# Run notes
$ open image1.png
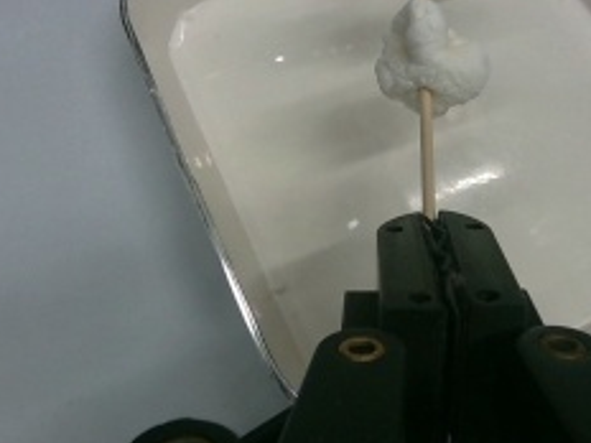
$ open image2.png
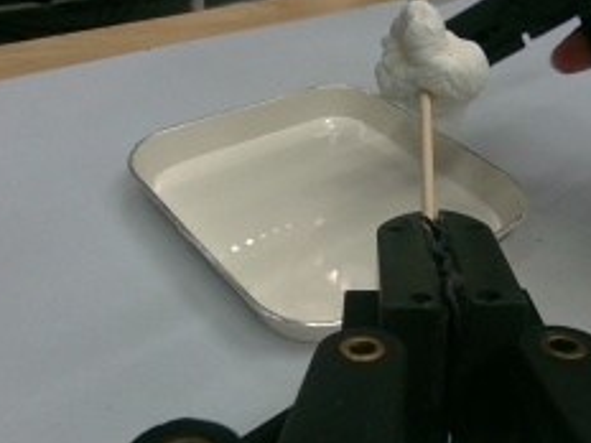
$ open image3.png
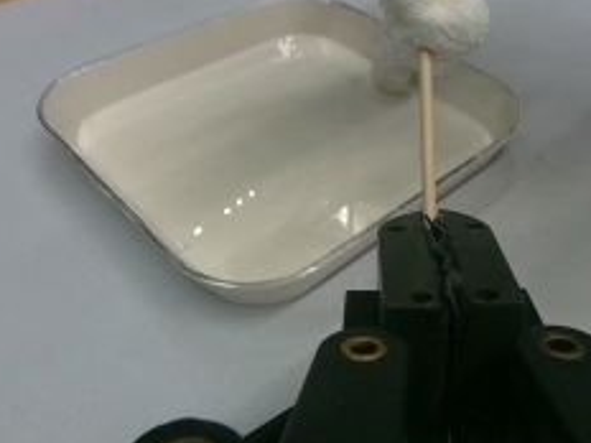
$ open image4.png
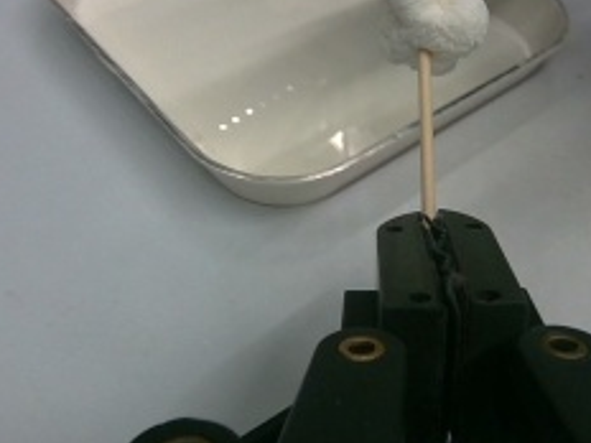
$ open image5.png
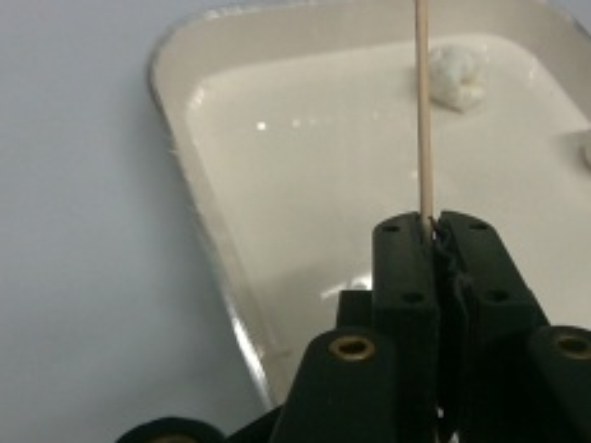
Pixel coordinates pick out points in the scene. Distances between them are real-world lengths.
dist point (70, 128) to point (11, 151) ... 0.6in.
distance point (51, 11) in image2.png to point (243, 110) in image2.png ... 75.8in.
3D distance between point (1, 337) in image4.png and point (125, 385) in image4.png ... 1.3in.
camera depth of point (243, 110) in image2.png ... 12.1in.
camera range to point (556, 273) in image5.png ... 6.0in.
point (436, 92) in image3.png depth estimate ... 9.7in.
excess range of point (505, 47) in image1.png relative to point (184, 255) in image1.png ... 1.1in.
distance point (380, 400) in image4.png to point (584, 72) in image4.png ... 7.5in.
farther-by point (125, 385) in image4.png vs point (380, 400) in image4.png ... 2.9in.
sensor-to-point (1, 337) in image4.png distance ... 5.6in.
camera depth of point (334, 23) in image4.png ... 8.6in.
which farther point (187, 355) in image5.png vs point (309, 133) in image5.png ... Point (309, 133) in image5.png.
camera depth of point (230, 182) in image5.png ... 6.3in.
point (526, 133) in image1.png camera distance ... 6.1in.
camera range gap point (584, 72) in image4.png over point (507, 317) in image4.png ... 5.1in.
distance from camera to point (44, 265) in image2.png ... 9.5in.
